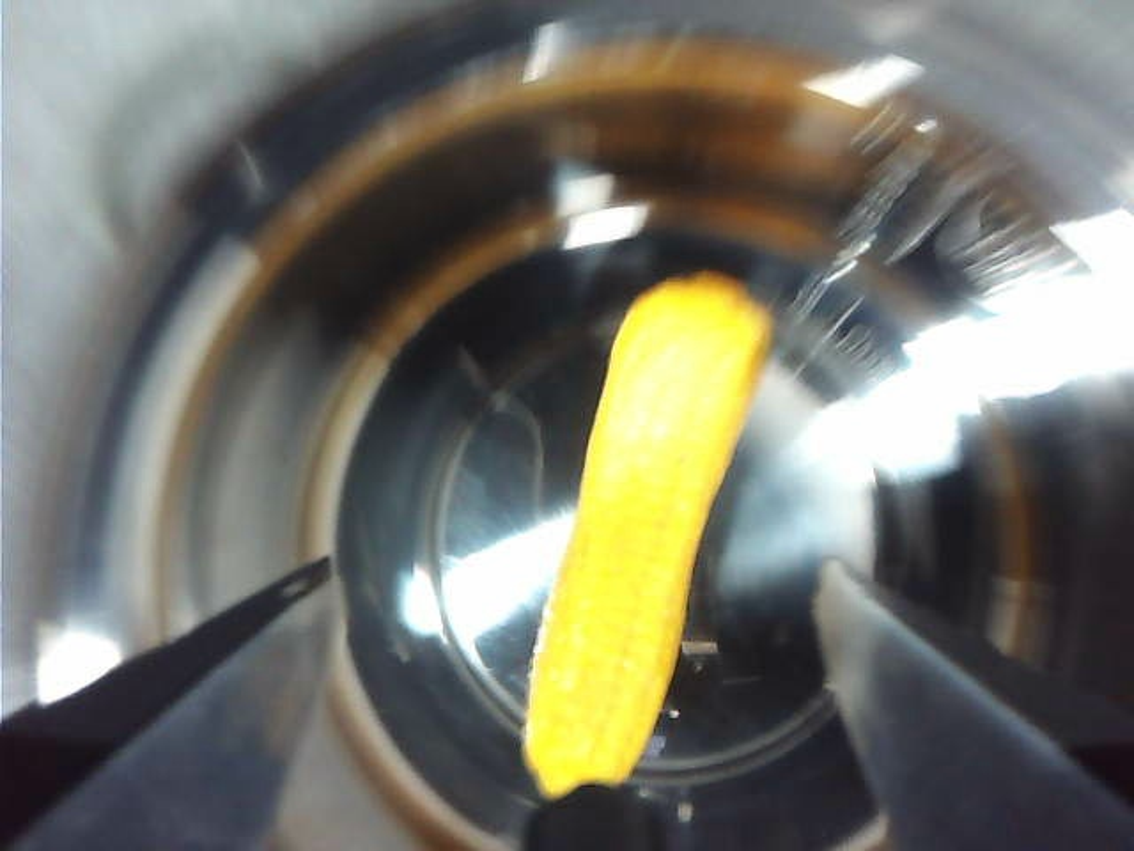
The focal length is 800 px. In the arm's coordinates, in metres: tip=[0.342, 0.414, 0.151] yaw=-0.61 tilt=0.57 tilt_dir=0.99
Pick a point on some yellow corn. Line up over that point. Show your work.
Yellow corn: pixel (654, 534)
Where the gripper would land: (582, 578)
Gap right in the picture ≈ 0.016 m
Gap up in the picture ≈ 0.009 m
Picture right, in the arm's axes = (cos(yaw), sin(yaw)) = (cos(-0.61), sin(-0.61)) = (0.820, -0.573)
Picture up, in the arm's axes = (-sin(yaw), cos(yaw)) = (0.573, 0.820)
Move = gap right × picture right + gap up × picture up = 0.016 × (0.820, -0.573) + 0.009 × (0.573, 0.820) = (0.018, -0.002) m
New position = tip + move = (0.342, 0.414) + (0.018, -0.002) = (0.360, 0.412) m
Length of the move = √(0.018² + (-0.002)²) = 0.018 m
Lined up before moving (within 0.02 m)? 0.018 < 0.02, so yes
